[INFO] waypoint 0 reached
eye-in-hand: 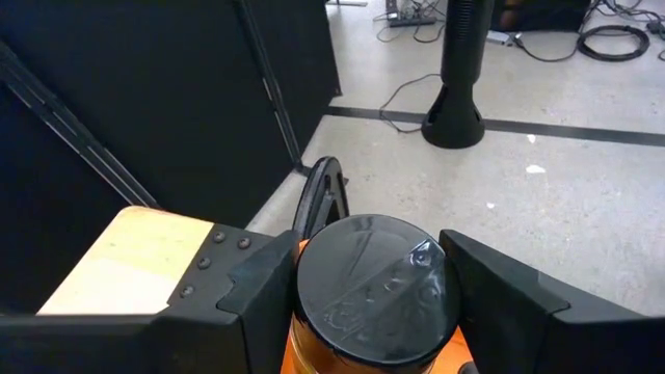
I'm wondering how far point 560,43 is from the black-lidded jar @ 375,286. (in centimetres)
211.8 centimeters

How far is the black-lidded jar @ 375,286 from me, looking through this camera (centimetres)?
8.9 centimeters

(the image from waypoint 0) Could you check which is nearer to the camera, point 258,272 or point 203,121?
point 258,272

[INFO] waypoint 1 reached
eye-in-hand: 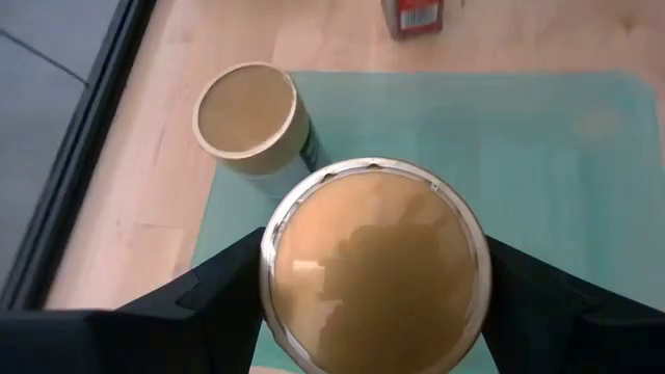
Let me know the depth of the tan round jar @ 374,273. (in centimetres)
8.4 centimeters

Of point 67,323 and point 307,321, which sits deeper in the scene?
point 307,321

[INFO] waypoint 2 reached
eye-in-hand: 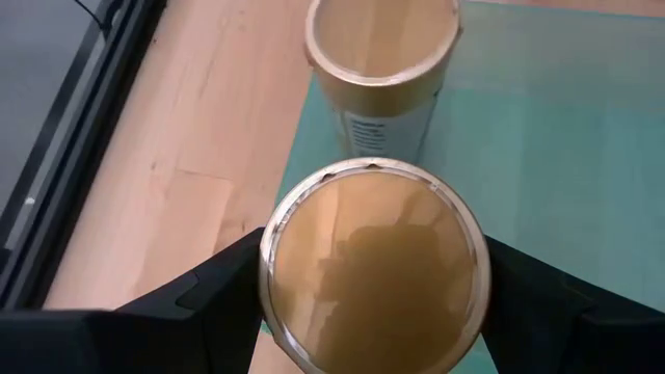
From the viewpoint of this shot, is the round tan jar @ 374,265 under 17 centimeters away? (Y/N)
Y

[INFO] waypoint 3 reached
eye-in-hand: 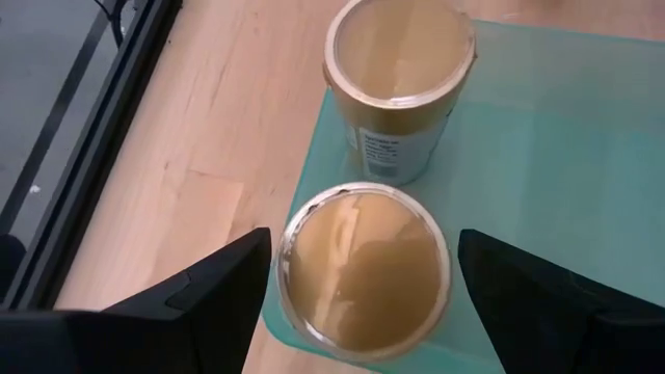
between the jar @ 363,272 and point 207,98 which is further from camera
point 207,98

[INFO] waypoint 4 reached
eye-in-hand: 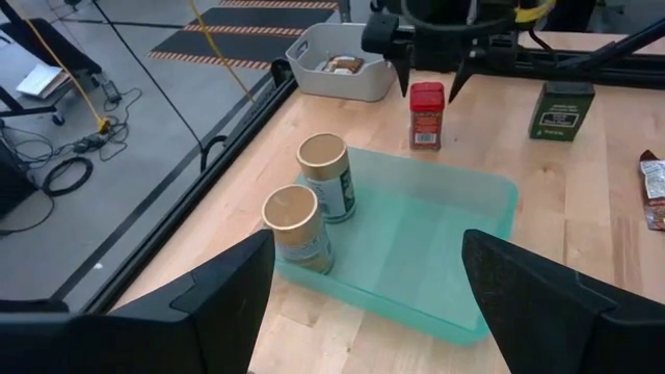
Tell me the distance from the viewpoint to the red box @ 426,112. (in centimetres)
47.1 centimeters

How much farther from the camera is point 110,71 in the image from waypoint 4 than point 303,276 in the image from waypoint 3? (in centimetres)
271.5 centimeters

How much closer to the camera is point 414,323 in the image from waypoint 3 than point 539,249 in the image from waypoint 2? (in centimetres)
9.7 centimeters

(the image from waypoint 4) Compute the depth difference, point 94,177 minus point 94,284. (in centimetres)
48.5 centimeters

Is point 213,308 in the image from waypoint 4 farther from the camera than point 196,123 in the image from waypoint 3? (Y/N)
N

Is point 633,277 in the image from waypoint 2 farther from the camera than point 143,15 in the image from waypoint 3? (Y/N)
N

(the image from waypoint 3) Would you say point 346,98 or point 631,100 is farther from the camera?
point 631,100

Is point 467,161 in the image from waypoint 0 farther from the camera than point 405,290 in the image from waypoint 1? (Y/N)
Y

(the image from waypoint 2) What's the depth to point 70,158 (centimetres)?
24.1 centimeters

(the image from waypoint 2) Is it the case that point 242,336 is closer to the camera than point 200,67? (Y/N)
Y

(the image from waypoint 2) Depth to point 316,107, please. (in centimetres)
24.2 centimeters

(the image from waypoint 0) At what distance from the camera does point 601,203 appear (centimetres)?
111.0 centimeters

